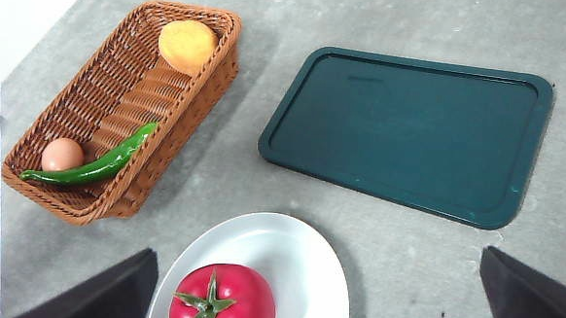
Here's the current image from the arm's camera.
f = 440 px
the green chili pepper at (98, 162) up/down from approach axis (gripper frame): down: 11.4 centimetres
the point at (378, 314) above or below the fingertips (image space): below
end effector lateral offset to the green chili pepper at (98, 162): left: 24.7 centimetres
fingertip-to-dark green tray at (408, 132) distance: 32.4 centimetres
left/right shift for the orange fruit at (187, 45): left: 15.3 centimetres
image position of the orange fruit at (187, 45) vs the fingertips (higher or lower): higher
